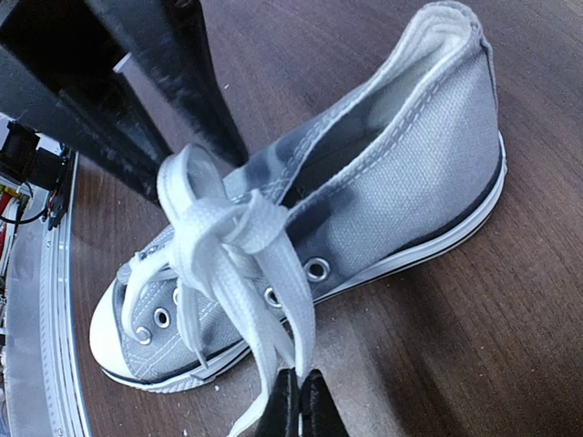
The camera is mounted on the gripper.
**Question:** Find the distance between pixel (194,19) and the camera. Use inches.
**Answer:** 3.5 inches

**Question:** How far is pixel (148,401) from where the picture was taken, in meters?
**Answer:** 0.174 meters

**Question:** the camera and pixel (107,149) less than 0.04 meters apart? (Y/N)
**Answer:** N

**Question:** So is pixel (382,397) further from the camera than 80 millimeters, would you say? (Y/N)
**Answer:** Y

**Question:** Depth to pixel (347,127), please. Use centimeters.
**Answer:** 9.3 centimeters

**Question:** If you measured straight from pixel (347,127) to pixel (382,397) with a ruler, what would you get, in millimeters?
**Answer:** 105 millimeters

